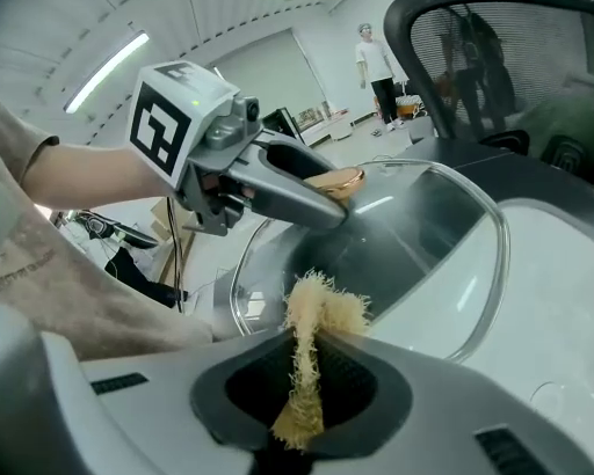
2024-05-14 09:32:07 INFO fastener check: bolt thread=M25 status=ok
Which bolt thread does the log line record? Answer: The log line records a bolt thread of M25.
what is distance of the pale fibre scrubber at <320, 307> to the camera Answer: about 9.8 centimeters
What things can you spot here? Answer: I can see two grippers, a pale fibrous scrubber, a clear lid with a knob, a black-and-white marker, a mesh-backed chair, a ceiling light and a person standing in the background.
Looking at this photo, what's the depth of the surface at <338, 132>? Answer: about 309.7 centimeters
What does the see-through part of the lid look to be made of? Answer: It looks like clear glass.
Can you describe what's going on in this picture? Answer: A gripper in the foreground holds a pale, bristly piece of fibre, while a second gripper with a black-and-white marker on it holds the knob of a clear lid. Someone's arm reaches in from the left beside the second gripper. Behind them is a bright room with a mesh-backed chair and a person standing in the distance.
